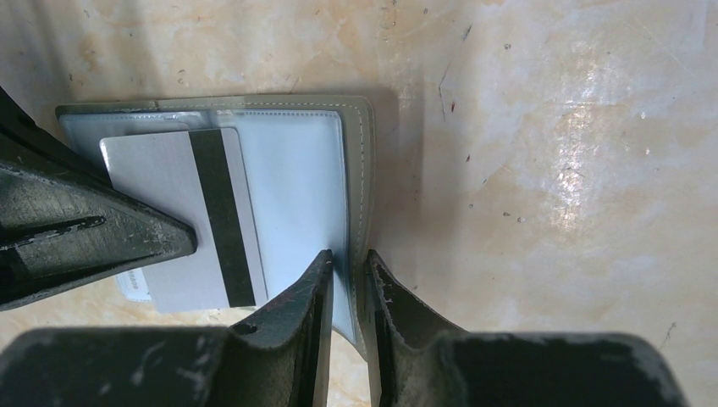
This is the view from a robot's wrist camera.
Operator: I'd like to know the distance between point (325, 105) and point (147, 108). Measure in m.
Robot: 0.082 m
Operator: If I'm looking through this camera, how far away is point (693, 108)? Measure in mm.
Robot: 106 mm
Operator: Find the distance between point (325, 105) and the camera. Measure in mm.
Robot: 134 mm
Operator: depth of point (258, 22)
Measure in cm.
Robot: 13.4 cm
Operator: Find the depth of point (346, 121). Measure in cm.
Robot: 13.2 cm
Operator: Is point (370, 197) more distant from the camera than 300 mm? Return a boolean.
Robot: false
